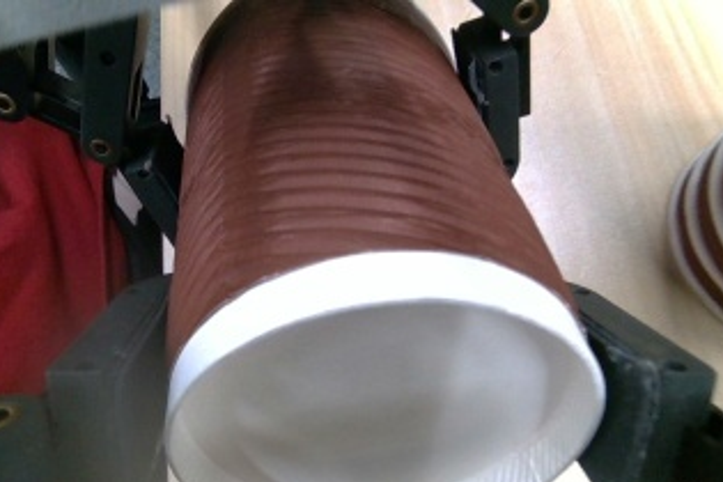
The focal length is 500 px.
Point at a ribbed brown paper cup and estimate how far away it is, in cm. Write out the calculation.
Pixel: (386, 398)
Edge pixels: (175, 271), (556, 271)
Apparent span = 556 - 175 = 381 px
Physical span ≈ 5.3 cm
Depth = focal length × physical span / apparent span = 500 × 5.3 / 381 = 7.0 cm
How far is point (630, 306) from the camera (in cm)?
17.5
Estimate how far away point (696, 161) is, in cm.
17.2
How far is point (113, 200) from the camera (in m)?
0.30
